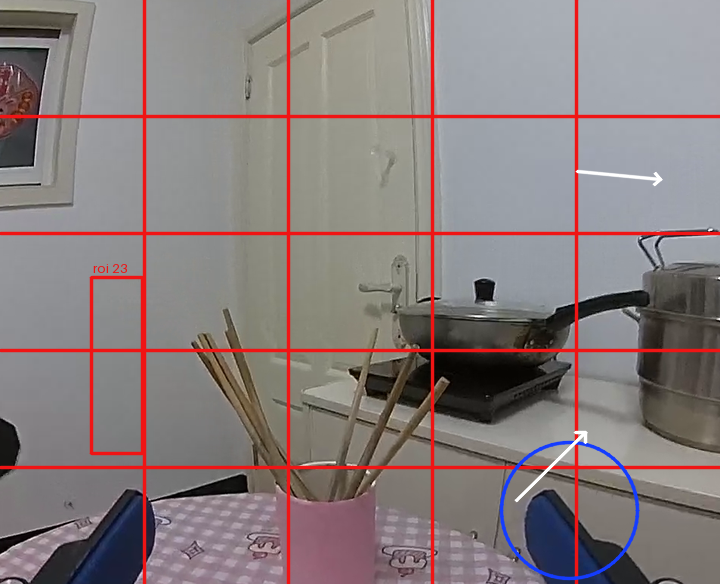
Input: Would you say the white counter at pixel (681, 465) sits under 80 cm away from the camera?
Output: yep
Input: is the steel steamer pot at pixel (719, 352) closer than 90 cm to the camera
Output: yep
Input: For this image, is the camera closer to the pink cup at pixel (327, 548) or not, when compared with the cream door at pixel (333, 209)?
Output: yep
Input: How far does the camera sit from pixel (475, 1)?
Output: ~106.3 cm
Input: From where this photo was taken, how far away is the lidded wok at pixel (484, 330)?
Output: ~69.6 cm
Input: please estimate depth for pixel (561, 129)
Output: ~94.1 cm
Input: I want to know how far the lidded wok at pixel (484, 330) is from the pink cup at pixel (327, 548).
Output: ~46.1 cm
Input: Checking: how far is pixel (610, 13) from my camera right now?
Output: ~81.8 cm
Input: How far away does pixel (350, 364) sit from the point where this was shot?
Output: ~142.6 cm
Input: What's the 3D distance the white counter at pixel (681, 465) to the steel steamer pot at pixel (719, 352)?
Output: ~14.9 cm
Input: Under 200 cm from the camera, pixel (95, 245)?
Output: yep
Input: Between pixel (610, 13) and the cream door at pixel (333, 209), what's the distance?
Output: ~99.7 cm
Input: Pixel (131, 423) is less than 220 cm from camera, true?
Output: yep
